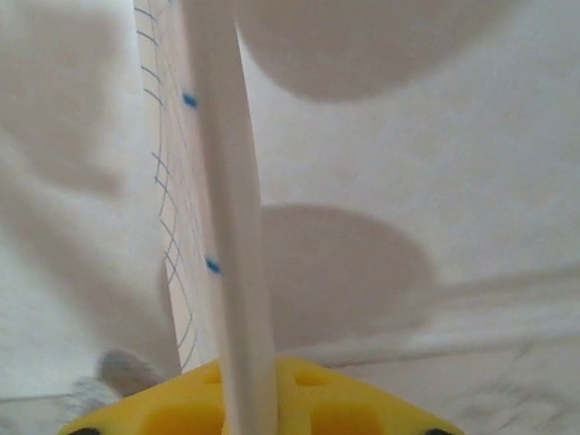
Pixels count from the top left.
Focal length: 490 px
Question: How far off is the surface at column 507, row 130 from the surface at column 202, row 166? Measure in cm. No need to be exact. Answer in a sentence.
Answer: The distance of the surface at column 202, row 166 from the surface at column 507, row 130 is about 34 cm.

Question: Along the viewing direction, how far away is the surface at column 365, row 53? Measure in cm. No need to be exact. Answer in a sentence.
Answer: The scene depth at the surface at column 365, row 53 is 33 cm.

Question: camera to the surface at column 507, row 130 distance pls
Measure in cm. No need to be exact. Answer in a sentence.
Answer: Along the camera's viewing axis, the surface at column 507, row 130 is 35 cm out.

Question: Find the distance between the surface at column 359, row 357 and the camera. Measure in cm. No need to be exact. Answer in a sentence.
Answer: From where the picture was taken, the surface at column 359, row 357 is about 57 cm away.

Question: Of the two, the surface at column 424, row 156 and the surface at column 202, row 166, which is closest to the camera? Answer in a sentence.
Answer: Of the surface at column 424, row 156 and the surface at column 202, row 166, the shallower in depth is the surface at column 202, row 166.

